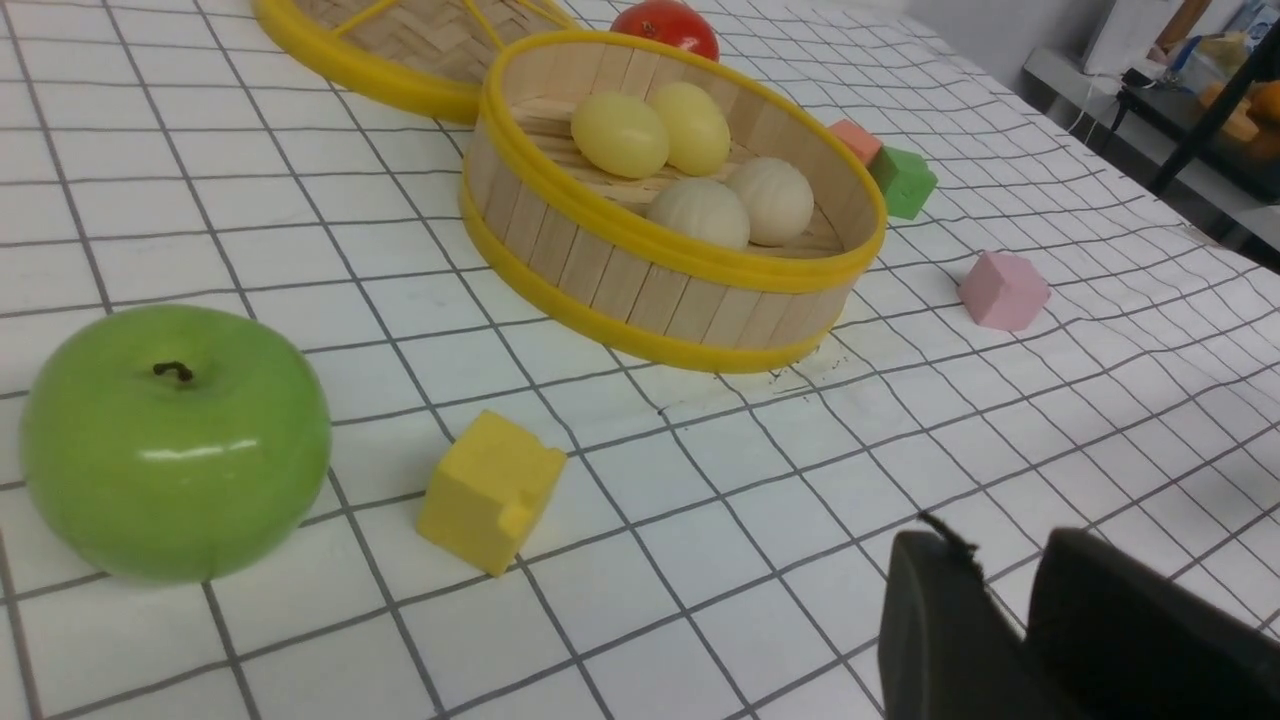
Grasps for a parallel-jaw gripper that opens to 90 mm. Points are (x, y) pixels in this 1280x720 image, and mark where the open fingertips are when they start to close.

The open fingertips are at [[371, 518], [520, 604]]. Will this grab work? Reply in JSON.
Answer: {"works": false, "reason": "slips"}

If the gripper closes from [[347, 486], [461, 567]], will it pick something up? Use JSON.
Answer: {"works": false, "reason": "slips"}

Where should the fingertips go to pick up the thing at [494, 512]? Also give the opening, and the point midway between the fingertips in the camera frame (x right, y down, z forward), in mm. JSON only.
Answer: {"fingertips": [[417, 467], [557, 547]], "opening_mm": 57, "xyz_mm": [-56, 48, 319]}

